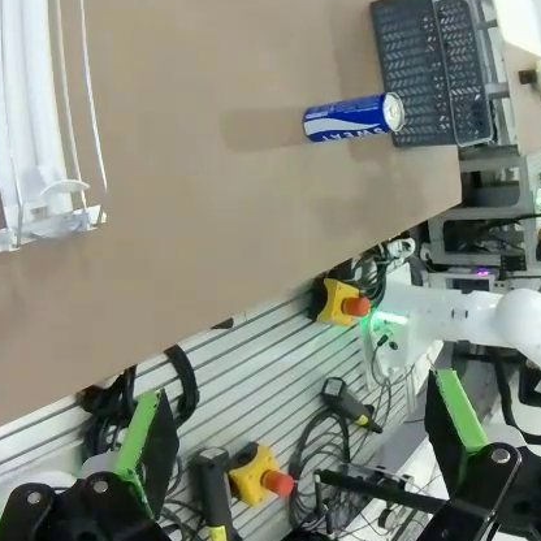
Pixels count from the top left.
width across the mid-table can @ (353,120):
5.0 cm
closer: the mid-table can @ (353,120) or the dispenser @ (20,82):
the dispenser
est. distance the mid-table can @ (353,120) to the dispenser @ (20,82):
40.0 cm
